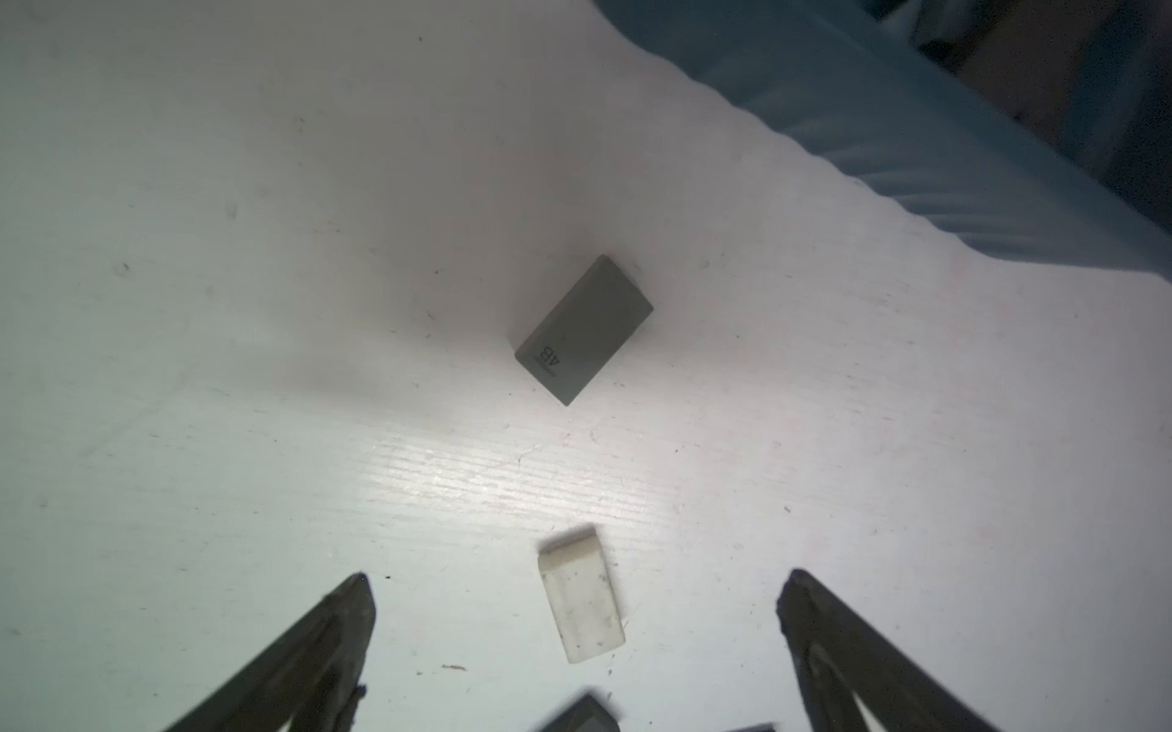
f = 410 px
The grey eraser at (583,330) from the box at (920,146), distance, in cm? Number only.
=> 9.9
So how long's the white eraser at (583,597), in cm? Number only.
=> 4.8
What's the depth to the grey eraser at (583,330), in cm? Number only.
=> 13.7
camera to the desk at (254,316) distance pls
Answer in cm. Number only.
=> 12.8
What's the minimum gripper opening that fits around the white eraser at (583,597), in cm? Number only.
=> 2.5
